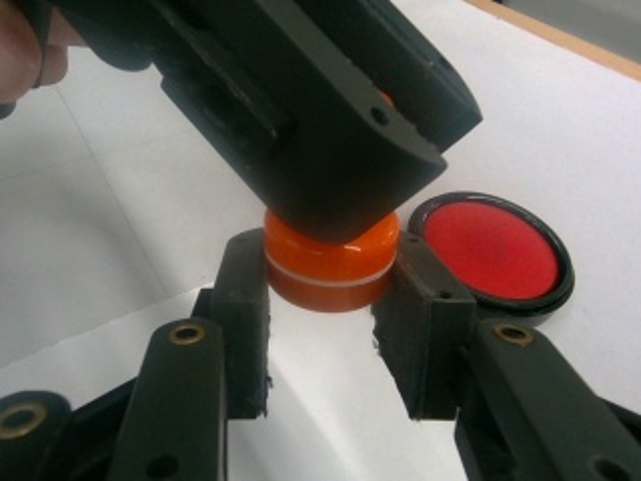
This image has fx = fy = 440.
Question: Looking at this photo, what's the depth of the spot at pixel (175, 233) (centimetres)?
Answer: 18.8 cm

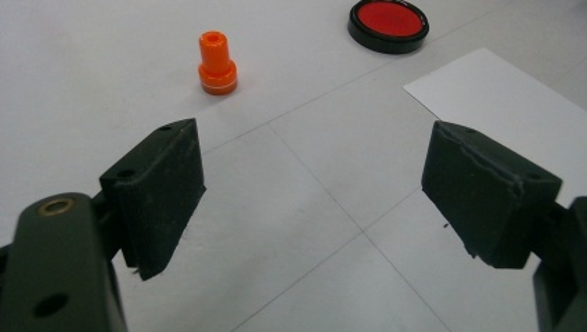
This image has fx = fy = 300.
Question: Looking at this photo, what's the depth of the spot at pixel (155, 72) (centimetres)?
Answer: 21.6 cm

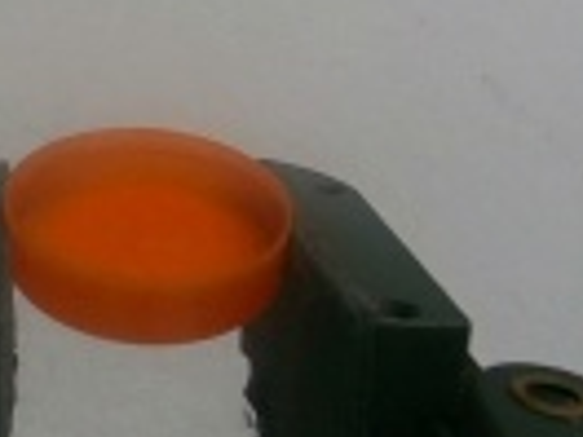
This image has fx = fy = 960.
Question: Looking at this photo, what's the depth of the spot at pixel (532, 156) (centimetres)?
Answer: 21.8 cm

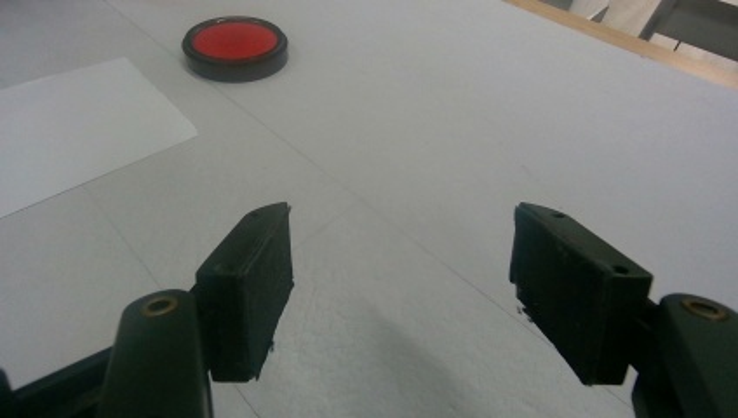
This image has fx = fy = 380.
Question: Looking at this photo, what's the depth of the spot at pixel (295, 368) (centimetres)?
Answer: 13.2 cm

